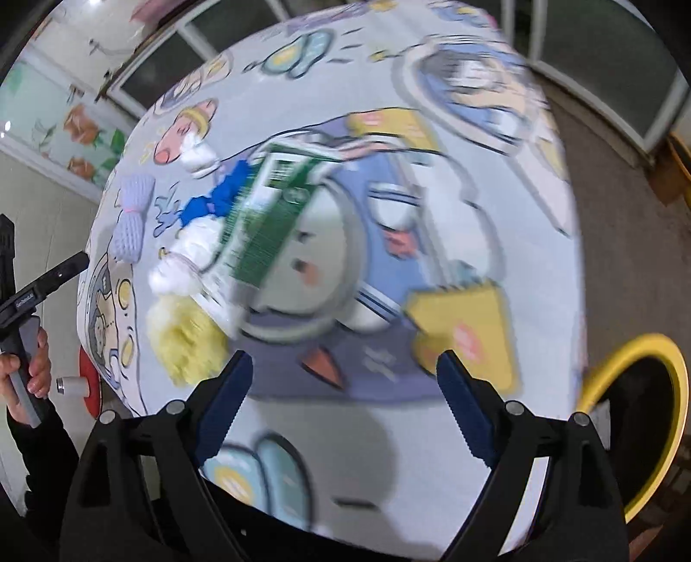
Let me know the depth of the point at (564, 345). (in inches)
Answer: It's 5 in away.
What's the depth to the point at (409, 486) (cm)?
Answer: About 14 cm.
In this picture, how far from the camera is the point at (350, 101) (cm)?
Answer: Around 24 cm.
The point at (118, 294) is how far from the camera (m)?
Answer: About 0.29 m from the camera.
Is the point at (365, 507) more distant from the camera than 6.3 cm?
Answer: Yes.
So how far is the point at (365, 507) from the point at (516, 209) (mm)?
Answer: About 246 mm, straight-line.
